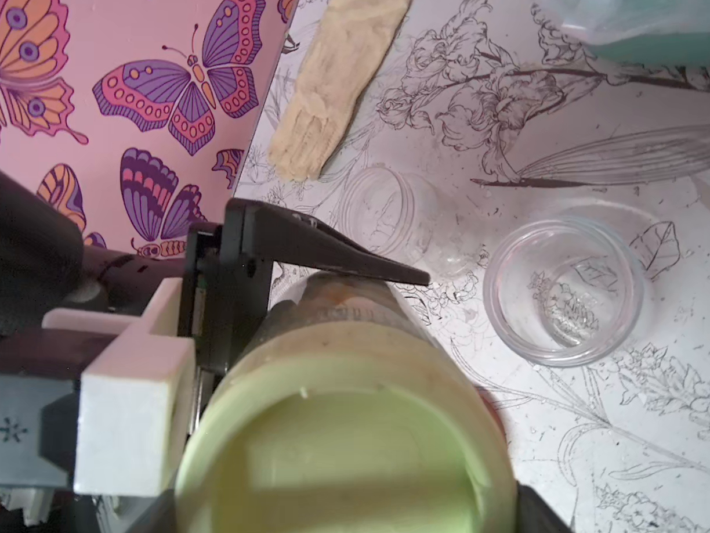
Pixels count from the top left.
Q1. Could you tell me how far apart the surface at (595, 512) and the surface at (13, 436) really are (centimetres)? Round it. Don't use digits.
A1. Thirty-four centimetres.

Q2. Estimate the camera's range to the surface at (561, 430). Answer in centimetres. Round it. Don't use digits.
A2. Thirty centimetres.

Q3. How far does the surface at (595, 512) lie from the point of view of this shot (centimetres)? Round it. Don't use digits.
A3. Twenty-eight centimetres.

